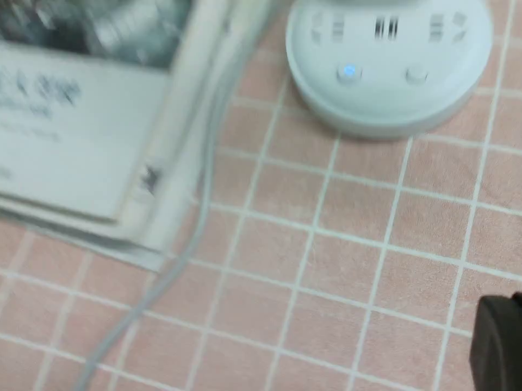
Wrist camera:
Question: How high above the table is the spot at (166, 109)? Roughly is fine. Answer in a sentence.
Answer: It's 3 centimetres up.

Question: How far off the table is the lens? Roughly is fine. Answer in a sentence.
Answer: The camera is at 31 centimetres.

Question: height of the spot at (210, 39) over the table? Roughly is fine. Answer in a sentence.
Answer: It's 2 centimetres up.

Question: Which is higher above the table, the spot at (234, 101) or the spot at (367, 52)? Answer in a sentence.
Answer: It's the spot at (367, 52).

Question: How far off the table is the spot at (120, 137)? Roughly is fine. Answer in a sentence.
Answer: It's 3 centimetres up.

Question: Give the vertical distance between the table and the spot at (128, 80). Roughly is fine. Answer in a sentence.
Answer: It's 3 centimetres up.

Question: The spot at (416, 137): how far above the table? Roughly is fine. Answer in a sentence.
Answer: It's 0 centimetres up.

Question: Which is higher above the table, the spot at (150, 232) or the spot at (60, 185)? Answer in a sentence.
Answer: It's the spot at (60, 185).

